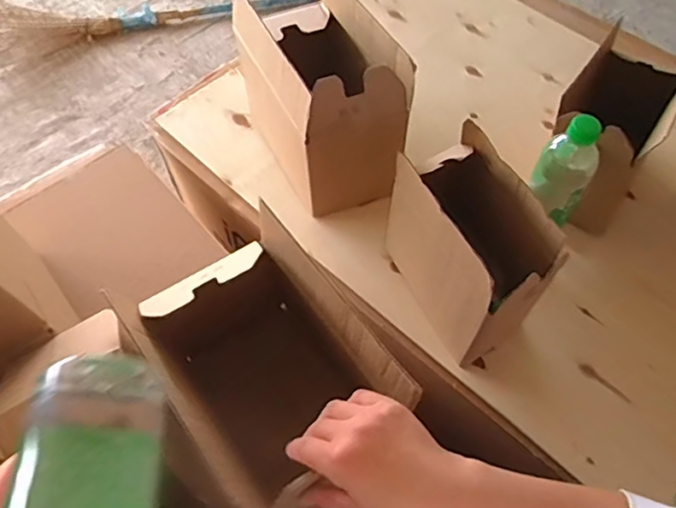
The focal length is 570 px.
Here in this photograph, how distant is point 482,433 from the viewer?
0.661 meters

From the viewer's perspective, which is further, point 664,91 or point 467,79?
point 467,79

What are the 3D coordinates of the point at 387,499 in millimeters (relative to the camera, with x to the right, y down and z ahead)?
(32, 160, 369)

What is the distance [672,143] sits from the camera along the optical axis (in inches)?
34.36

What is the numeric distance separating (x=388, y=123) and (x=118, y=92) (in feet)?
5.916

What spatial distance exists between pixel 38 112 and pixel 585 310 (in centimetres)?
210.0

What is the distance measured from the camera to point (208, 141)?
2.885 feet

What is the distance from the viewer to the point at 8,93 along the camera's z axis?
2.192m

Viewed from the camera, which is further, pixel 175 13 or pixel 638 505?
pixel 175 13

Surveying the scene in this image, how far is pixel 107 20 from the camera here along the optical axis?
235.9 cm

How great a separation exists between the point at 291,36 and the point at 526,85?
43.7 centimetres

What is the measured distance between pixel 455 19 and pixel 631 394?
0.727m

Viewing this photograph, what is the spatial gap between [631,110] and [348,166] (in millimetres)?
418

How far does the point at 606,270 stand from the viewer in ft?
2.464

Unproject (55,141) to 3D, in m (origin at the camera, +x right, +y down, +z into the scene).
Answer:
(-1.017, -0.404, 2.060)

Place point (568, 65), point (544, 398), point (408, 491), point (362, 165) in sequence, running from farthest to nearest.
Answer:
point (568, 65)
point (362, 165)
point (544, 398)
point (408, 491)

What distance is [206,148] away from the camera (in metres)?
0.873

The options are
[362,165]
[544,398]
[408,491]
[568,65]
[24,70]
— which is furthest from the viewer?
[24,70]

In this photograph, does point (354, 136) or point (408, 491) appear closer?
point (408, 491)

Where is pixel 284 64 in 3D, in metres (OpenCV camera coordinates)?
(-0.061, -0.213, 0.640)

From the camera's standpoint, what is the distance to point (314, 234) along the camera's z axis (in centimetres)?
78.1

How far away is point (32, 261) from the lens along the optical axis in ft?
2.423

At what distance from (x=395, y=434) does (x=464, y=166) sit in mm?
399
